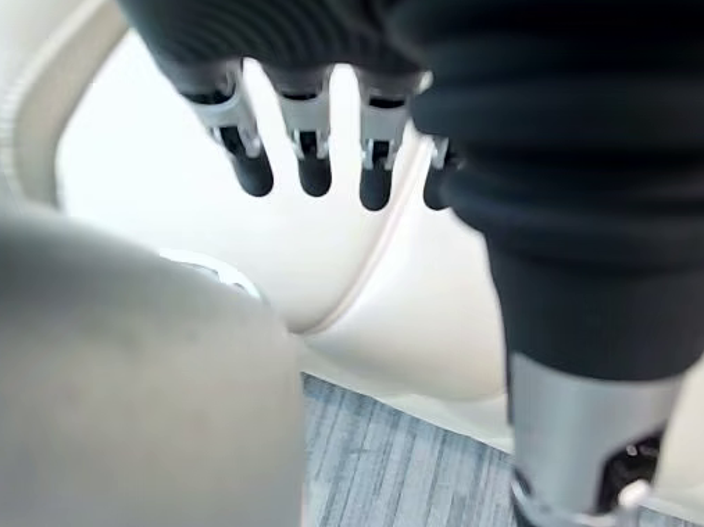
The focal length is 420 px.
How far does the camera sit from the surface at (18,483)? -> ~7.6 centimeters.
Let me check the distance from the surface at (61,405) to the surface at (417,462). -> ~68.1 centimeters.
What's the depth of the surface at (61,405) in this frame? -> ~8.4 centimeters.
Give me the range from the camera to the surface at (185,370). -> ~7.6 centimeters.
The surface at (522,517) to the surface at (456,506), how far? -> ~71.0 centimeters.
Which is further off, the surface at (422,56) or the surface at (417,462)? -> The surface at (417,462).
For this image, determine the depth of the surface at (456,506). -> ~67.8 centimeters.
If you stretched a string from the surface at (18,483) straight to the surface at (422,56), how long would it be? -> ~10.2 centimeters.
